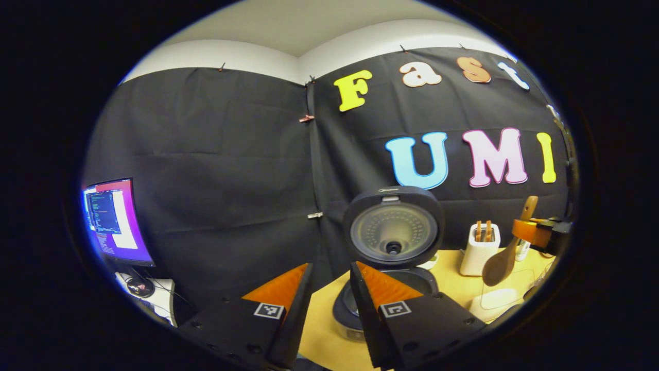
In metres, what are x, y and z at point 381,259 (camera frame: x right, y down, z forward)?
(0.149, 0.234, 0.413)

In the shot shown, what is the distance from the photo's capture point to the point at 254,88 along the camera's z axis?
2.636ft

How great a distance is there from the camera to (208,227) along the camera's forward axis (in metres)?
0.58

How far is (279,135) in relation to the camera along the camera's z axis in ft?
3.09

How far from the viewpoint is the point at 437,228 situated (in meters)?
0.30

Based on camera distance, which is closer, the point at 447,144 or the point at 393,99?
the point at 447,144

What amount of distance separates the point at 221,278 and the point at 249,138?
2.765 ft

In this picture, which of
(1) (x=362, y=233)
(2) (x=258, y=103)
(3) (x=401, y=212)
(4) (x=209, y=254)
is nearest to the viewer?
(3) (x=401, y=212)

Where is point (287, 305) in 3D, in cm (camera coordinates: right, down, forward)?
(-2.4, 7.7, 6.9)

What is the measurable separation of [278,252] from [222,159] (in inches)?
24.97

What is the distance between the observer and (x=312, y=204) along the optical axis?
1.08 metres

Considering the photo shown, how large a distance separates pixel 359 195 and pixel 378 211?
59 mm

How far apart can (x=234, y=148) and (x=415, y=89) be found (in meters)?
1.05

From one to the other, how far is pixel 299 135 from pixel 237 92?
21.66 inches

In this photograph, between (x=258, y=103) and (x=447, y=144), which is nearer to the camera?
(x=447, y=144)

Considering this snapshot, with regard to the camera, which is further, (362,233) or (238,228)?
(238,228)

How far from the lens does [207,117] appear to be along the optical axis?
59.4cm

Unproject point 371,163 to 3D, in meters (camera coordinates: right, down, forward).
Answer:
(0.243, -0.154, 0.904)

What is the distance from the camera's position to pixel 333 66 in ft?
3.26

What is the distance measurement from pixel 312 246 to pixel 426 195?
2.984 ft

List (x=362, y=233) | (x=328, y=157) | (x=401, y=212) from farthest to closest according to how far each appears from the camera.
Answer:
1. (x=328, y=157)
2. (x=362, y=233)
3. (x=401, y=212)

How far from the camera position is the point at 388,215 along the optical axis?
13.78 inches

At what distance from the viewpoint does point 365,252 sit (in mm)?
421
